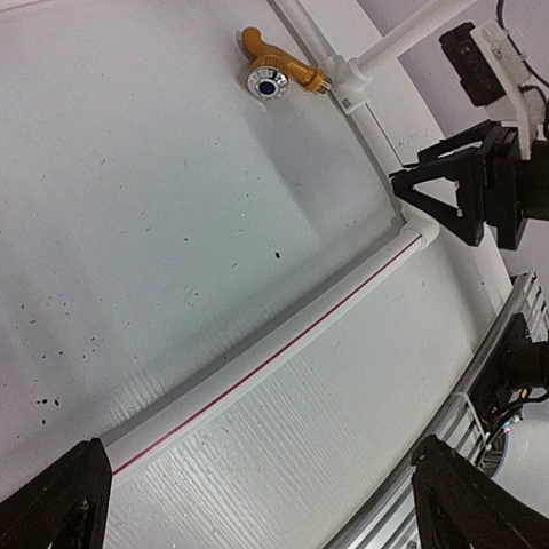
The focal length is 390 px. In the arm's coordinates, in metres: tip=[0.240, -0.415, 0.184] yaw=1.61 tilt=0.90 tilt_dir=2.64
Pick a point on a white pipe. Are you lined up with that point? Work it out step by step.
White pipe: pixel (424, 25)
Going straight down, the gripper lands at: (122, 408)
Gap right in the image ≈ 0.188 m
Gap up in the image ≈ 0.324 m
Image right, in the arm's axes = (cos(yaw), sin(yaw)) = (cos(1.61), sin(1.61)) = (-0.039, 0.999)
Image up, in the arm's axes = (-sin(yaw), cos(yaw)) = (-0.999, -0.039)
Move = gap right × image right + gap up × image up = 0.188 × (-0.039, 0.999) + 0.324 × (-0.999, -0.039) = (-0.331, 0.175) m
Target = tip + move = (0.240, -0.415) + (-0.331, 0.175) = (-0.091, -0.240) m
Length of the move = √((-0.331)² + 0.175²) = 0.374 m
Lined up (within 0.02 m)? 0.374 ≥ 0.02, so no
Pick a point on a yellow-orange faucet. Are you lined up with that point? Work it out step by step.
Yellow-orange faucet: pixel (271, 69)
Going straight down, the gripper lands at: (122, 408)
Gap right in the image ≈ 0.097 m
Gap up in the image ≈ 0.305 m
Image right, in the arm's axes = (cos(yaw), sin(yaw)) = (cos(1.61), sin(1.61)) = (-0.039, 0.999)
Image up, in the arm's axes = (-sin(yaw), cos(yaw)) = (-0.999, -0.039)
Move = gap right × image right + gap up × image up = 0.097 × (-0.039, 0.999) + 0.305 × (-0.999, -0.039) = (-0.308, 0.085) m
Target = tip + move = (0.240, -0.415) + (-0.308, 0.085) = (-0.068, -0.330) m
Length of the move = √((-0.308)² + 0.085²) = 0.320 m
Lined up (within 0.02 m)? 0.320 ≥ 0.02, so no
